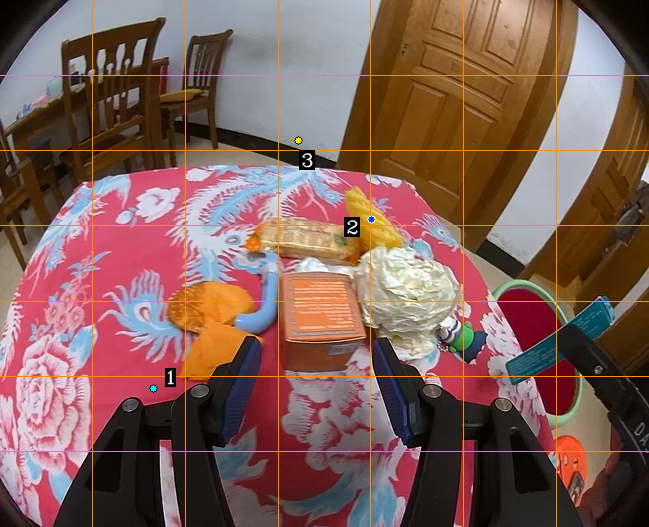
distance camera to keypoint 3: 1399 mm
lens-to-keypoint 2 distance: 169 mm
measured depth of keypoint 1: 127 mm
